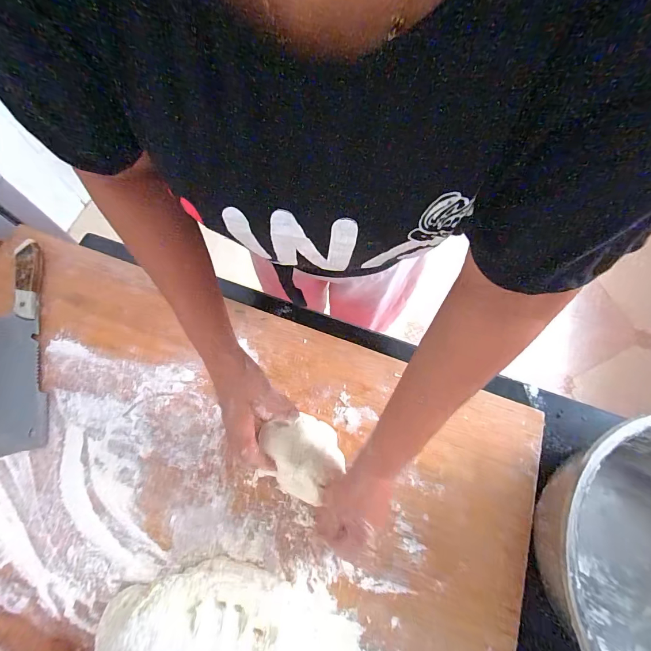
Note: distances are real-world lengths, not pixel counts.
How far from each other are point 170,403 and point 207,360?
0.160 m

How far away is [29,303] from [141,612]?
435mm

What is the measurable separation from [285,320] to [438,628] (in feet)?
1.408

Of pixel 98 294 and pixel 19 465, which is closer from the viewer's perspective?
pixel 19 465

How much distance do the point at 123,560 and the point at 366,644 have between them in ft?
1.010

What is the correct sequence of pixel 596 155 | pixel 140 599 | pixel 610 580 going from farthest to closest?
pixel 610 580, pixel 140 599, pixel 596 155

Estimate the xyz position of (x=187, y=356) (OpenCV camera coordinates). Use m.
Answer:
(-0.200, 0.046, 0.506)

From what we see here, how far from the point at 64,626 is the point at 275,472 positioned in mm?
297

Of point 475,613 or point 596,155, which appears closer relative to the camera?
point 596,155

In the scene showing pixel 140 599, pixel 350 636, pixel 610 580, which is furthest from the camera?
pixel 610 580

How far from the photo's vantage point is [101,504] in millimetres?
445

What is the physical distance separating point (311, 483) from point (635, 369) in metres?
1.751

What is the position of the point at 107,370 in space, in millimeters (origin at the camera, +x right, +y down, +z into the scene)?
(-311, 65, 498)

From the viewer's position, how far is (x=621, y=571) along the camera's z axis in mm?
463

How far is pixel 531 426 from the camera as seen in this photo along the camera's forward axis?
1.666 feet

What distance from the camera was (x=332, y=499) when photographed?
1.231 feet

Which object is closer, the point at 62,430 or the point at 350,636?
the point at 350,636

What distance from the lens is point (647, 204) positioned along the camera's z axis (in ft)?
0.600

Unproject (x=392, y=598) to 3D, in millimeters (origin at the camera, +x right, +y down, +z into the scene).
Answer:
(81, 331, 423)

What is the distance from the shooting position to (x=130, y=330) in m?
0.518

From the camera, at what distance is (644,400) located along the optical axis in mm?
1395

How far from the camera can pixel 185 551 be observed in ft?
1.416

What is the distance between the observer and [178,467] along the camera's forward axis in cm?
46.0
